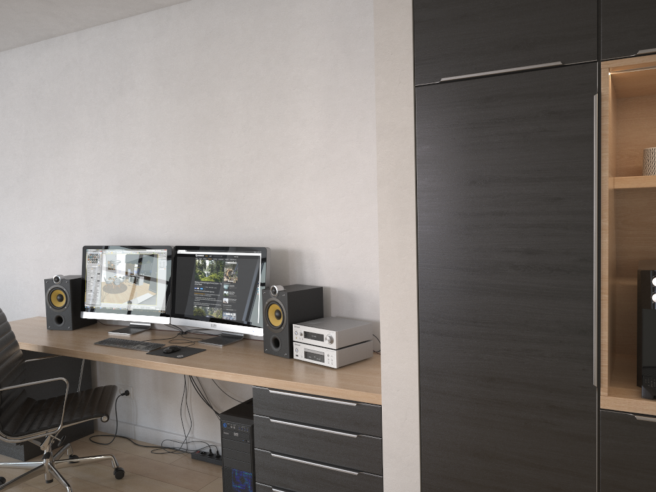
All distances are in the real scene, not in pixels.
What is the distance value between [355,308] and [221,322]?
758mm

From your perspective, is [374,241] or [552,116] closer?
[552,116]

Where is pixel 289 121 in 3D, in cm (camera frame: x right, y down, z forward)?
(-21, -66, 301)

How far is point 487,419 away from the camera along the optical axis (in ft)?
6.53

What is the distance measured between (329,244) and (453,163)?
3.54ft

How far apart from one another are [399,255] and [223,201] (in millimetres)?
1471

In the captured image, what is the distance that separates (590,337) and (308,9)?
6.84ft

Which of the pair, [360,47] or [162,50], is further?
[162,50]

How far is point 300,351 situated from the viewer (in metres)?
2.70

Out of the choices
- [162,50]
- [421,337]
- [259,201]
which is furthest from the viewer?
[162,50]

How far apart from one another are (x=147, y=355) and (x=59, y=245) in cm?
157

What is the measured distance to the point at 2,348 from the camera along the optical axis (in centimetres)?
291

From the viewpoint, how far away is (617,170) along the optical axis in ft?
7.45

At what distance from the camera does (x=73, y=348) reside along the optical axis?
10.2 ft

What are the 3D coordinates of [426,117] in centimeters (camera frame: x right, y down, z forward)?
(35, -46, 203)

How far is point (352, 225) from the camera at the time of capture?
287 cm

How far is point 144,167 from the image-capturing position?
3551mm

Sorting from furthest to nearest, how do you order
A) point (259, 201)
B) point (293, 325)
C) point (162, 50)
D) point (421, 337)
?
point (162, 50), point (259, 201), point (293, 325), point (421, 337)

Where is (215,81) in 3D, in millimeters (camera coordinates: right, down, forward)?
(-640, -939, 3234)

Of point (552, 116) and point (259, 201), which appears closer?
point (552, 116)

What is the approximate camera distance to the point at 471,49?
1937mm

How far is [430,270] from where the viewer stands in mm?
2059

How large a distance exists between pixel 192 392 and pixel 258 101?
5.85ft
